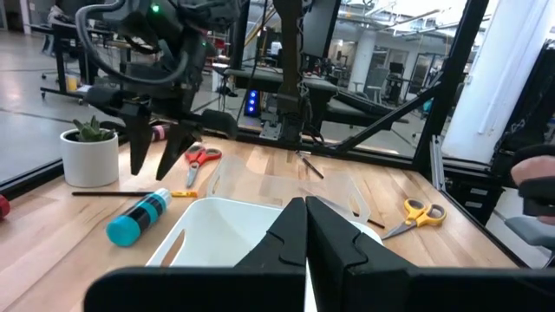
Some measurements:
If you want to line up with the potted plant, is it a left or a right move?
Looks like left.
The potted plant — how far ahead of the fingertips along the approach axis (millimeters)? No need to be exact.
292 mm.
